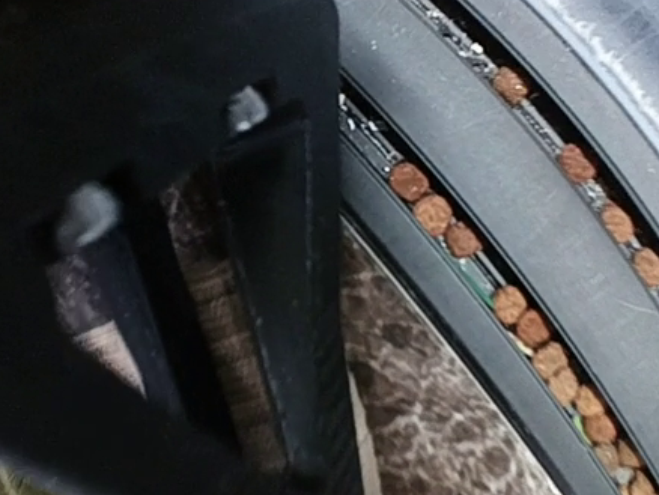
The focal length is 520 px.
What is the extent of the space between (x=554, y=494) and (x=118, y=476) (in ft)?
0.324

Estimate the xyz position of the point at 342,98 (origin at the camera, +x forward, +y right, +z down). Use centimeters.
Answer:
(10.8, 0.3, -3.2)

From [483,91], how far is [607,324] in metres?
0.053

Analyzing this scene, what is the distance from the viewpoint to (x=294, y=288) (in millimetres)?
63

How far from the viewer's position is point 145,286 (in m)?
0.079

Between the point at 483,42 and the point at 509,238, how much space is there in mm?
41

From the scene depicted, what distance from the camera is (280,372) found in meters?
0.066

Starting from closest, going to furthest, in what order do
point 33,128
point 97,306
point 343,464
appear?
point 33,128
point 343,464
point 97,306

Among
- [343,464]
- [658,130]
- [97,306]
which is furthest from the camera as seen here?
[97,306]

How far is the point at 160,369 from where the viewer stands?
0.081m

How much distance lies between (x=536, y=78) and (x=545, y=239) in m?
0.033

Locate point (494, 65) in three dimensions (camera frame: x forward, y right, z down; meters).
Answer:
(0.100, 0.035, -0.038)

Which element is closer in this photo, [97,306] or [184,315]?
[184,315]

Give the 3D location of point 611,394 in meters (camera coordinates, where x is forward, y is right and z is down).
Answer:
(0.095, 0.060, 0.030)

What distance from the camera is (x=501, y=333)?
10.0 cm

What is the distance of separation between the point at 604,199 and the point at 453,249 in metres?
0.034

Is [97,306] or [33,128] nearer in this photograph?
[33,128]

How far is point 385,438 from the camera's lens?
0.105m

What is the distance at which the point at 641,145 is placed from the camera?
0.092 meters

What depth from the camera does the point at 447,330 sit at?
103 millimetres

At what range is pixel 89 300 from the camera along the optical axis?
0.386 feet

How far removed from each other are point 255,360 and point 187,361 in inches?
0.52

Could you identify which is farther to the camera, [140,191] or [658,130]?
[658,130]
